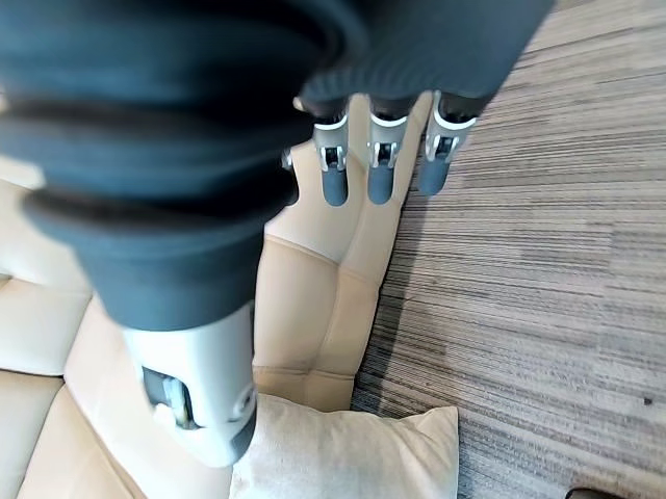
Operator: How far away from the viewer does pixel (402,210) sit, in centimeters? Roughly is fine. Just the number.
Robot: 79
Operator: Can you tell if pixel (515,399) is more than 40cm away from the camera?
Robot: yep
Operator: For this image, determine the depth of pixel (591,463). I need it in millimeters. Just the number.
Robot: 471
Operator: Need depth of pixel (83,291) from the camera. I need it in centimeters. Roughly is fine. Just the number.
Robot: 81
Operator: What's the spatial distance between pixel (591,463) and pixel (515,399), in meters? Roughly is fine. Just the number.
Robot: 0.12
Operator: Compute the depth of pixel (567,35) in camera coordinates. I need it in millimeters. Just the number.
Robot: 677
